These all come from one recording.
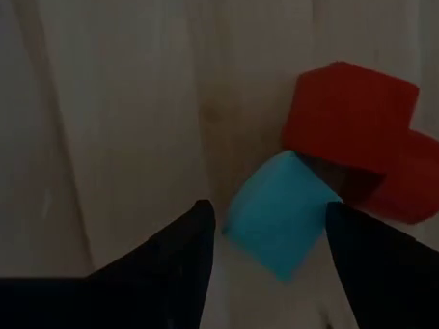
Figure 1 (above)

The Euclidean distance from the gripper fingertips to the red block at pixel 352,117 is 4.2 cm.
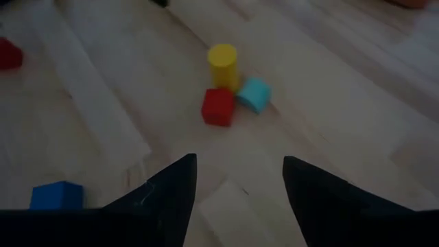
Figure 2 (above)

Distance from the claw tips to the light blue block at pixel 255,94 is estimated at 15.3 cm.
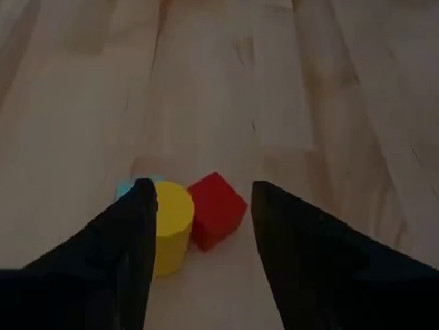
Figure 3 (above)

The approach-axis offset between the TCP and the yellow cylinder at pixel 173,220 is 4.5 cm.
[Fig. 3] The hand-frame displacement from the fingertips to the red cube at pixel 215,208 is 1.1 cm right, 5.0 cm down and 7.9 cm forward.
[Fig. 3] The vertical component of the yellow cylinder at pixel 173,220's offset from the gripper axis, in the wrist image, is 3.6 cm down.
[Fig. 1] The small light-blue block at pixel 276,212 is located 0.9 cm from the end effector's fingertips.
